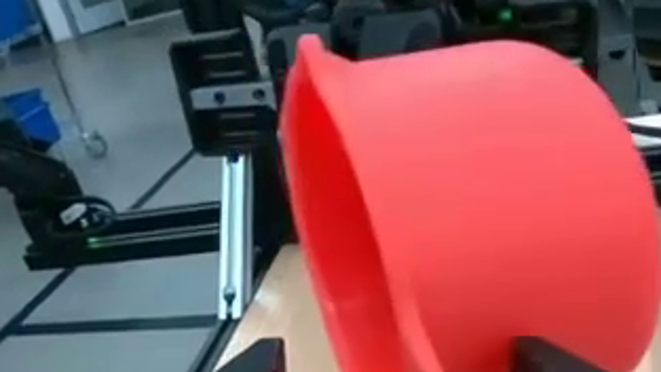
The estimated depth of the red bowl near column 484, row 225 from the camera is 0.1 m.
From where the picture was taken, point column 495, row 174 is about 0.1 m away.
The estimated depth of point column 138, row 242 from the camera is 0.7 m.
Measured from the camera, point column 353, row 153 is 0.1 m away.
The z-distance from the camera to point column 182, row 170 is 3.3 m.
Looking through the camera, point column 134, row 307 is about 2.3 m away.
